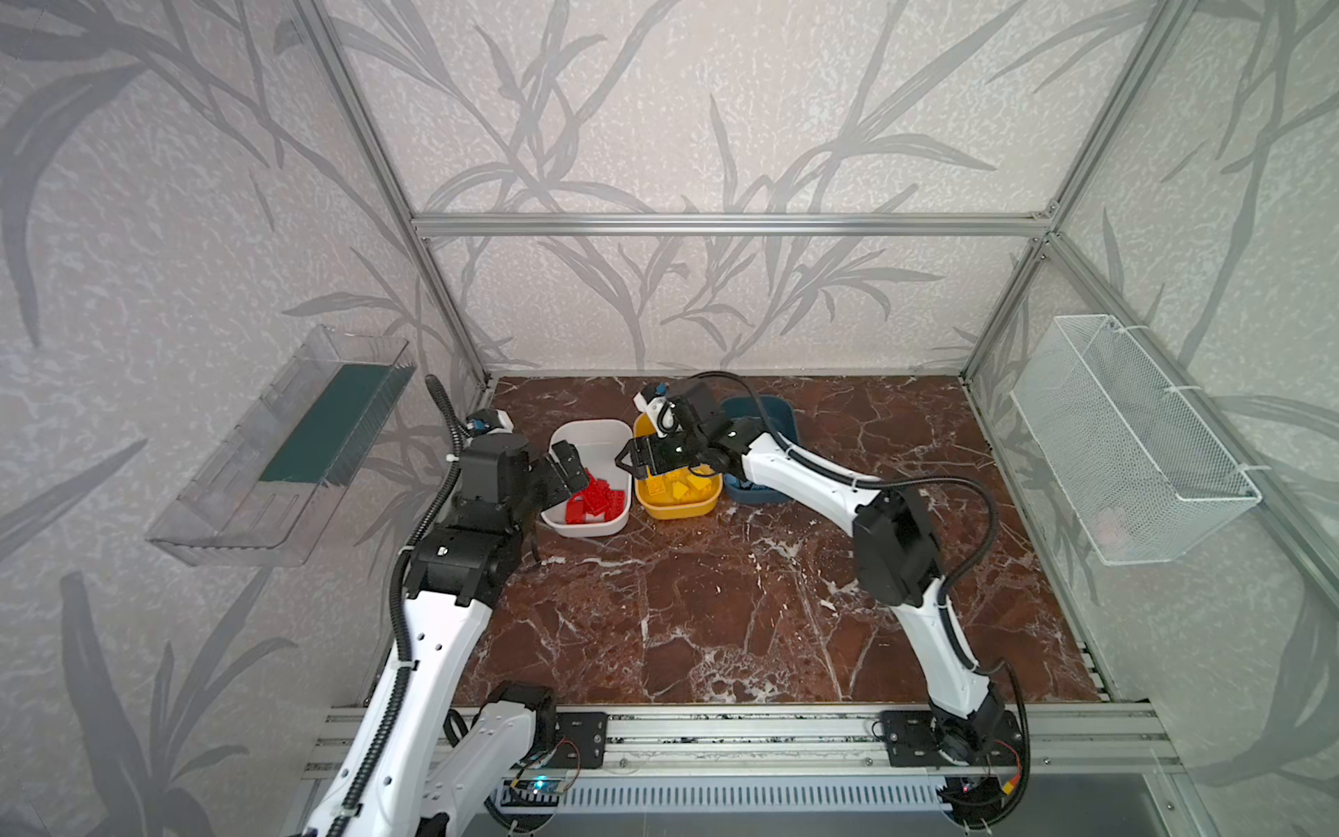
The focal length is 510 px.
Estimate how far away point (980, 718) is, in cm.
63.9
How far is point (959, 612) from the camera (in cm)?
87.4
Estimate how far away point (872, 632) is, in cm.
85.3
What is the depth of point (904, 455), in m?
1.088
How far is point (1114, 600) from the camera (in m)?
0.858
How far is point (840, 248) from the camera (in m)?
1.027
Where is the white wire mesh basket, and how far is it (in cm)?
(1137, 491), 77.6 cm
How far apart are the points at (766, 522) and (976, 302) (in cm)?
67.5
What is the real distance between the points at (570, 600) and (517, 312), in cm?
62.6
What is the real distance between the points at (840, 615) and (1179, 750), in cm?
49.5
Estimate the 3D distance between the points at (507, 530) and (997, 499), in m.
0.937
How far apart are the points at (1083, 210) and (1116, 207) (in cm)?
7.1
